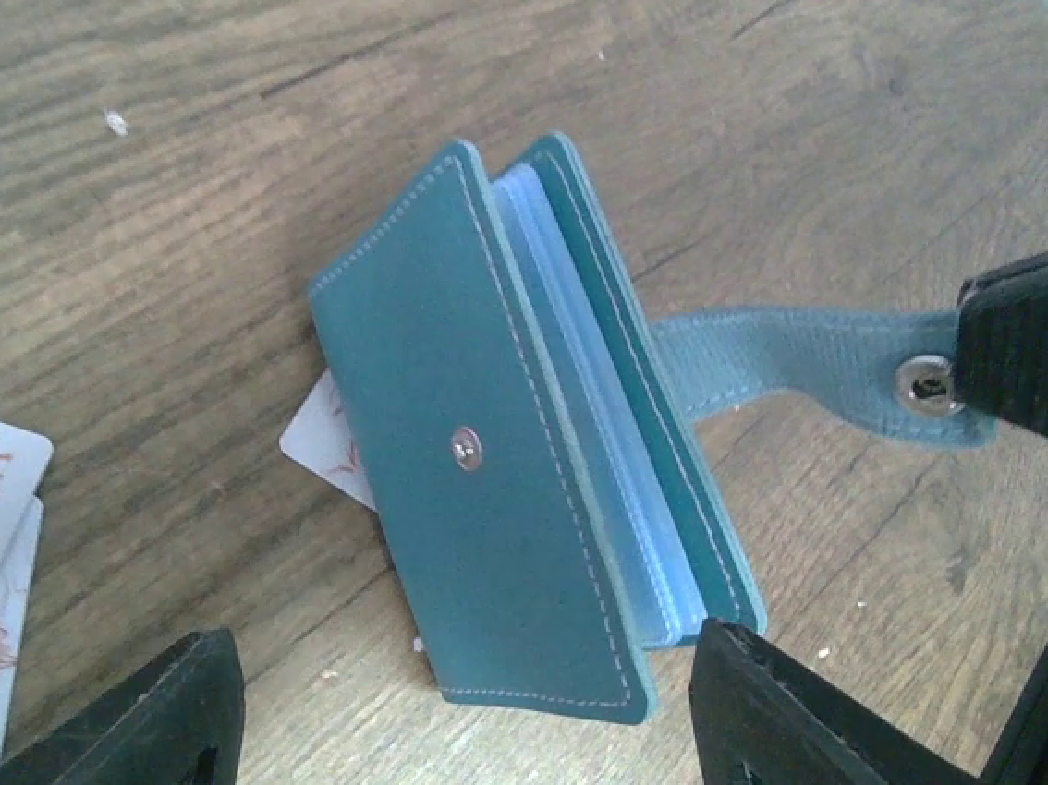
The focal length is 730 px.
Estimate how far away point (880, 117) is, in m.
0.307
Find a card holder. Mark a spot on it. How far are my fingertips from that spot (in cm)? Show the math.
Where the fingertips would meet: pixel (468, 670), depth: about 9.5 cm
Card holder: pixel (560, 534), depth: about 12.4 cm
Forward = object depth - fingertip depth = 12.4 - 9.5 = 2.9 cm
Right of the fingertips: about 1.6 cm
Down from the fingertips: about -1.3 cm
Distance = sqrt(forward^2 + right^2 + down^2) = sqrt(2.9^2 + 1.6^2 + (-1.3)^2) = 3.6 cm
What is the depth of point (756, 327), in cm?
12.1
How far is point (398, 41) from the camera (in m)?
0.222
